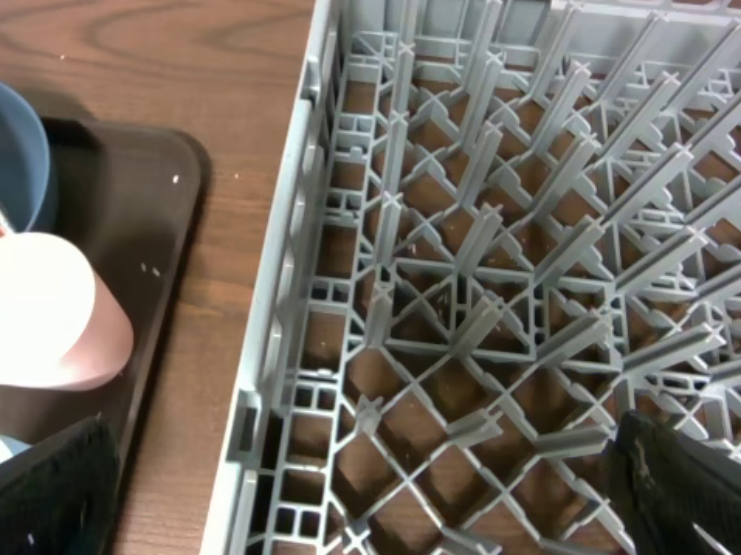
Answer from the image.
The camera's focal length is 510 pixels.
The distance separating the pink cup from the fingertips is 20.7 centimetres.
